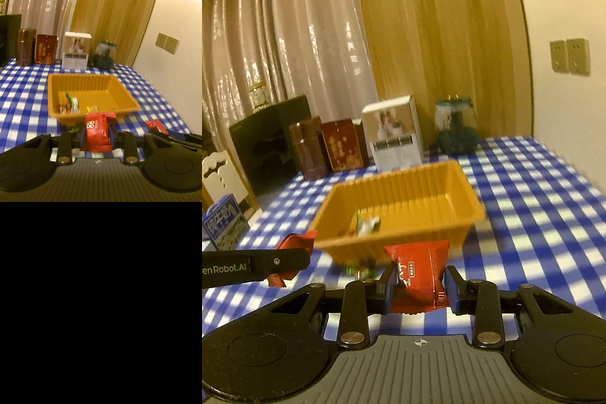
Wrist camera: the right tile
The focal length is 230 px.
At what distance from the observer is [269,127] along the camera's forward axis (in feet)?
2.696

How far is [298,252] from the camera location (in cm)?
17.2

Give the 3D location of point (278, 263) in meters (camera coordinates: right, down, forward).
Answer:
(-0.090, 0.042, 0.144)

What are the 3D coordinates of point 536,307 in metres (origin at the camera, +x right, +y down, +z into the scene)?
(0.044, 0.035, 0.063)

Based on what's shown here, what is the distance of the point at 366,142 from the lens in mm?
734

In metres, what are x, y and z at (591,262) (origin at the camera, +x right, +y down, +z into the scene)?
(0.273, 0.085, 0.249)

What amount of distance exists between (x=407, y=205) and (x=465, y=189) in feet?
0.502

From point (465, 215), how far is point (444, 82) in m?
0.490

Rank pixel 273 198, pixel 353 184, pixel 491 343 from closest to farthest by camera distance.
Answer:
1. pixel 491 343
2. pixel 353 184
3. pixel 273 198

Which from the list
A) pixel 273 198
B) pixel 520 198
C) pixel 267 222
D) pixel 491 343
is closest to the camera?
pixel 491 343

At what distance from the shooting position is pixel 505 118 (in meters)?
0.696

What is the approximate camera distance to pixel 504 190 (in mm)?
461

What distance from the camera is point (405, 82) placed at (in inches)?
25.98

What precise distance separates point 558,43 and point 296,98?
104.5cm

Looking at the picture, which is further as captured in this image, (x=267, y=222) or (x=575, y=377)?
(x=267, y=222)

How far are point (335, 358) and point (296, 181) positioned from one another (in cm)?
79.6

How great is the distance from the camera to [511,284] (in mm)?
264

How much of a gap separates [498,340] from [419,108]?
732mm

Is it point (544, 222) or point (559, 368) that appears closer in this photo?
point (559, 368)

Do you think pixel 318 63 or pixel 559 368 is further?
pixel 318 63

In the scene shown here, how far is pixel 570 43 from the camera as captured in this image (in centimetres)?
34.4

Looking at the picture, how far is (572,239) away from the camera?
0.299m

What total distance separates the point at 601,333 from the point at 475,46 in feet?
2.519
